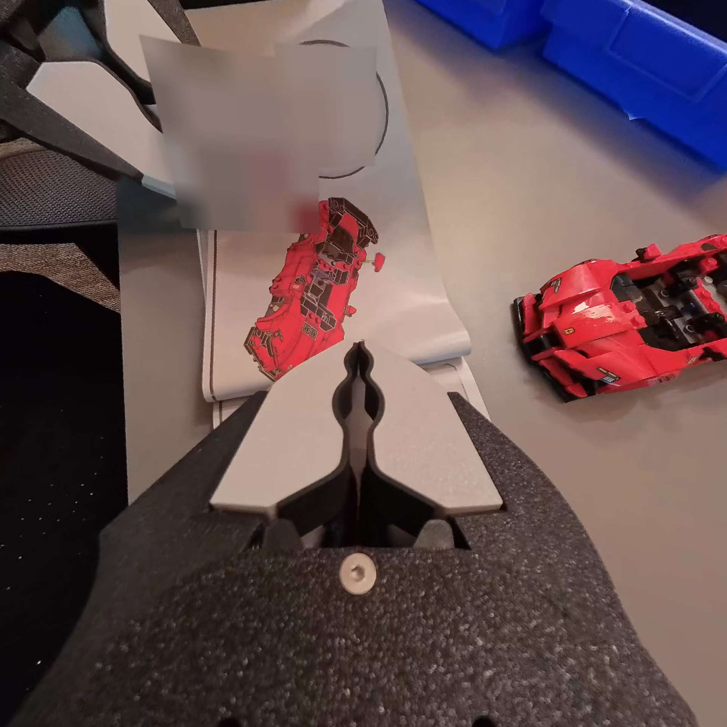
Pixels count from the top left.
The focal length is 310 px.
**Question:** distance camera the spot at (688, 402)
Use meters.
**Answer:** Approx. 0.166 metres.

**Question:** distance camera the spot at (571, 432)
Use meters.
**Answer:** Approx. 0.155 metres.

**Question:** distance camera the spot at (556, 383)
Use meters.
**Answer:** Approx. 0.162 metres.

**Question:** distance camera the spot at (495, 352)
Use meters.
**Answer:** Approx. 0.168 metres.

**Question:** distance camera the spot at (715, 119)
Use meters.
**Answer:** Approx. 0.210 metres.

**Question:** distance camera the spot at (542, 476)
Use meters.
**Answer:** Approx. 0.071 metres.

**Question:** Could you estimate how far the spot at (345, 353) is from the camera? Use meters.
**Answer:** Approx. 0.115 metres.

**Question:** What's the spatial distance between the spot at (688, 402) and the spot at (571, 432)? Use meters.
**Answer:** Approx. 0.073 metres.

